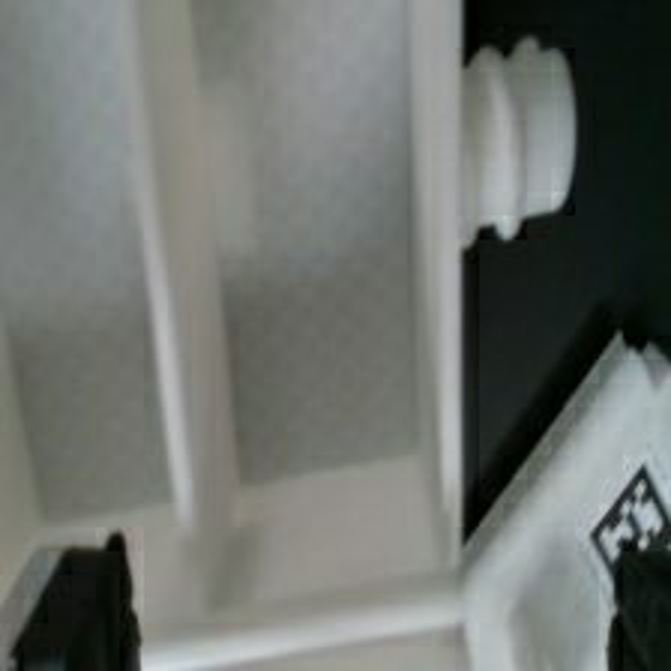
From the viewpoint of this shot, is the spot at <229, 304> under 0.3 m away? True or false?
True.
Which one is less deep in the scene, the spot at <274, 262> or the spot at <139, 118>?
The spot at <139, 118>.
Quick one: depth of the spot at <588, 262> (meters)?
0.146 m.
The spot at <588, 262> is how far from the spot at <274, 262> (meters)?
0.097 m.
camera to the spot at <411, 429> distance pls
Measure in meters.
0.154 m.
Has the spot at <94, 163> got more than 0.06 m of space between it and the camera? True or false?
True.
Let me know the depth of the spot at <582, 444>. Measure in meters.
0.144 m.
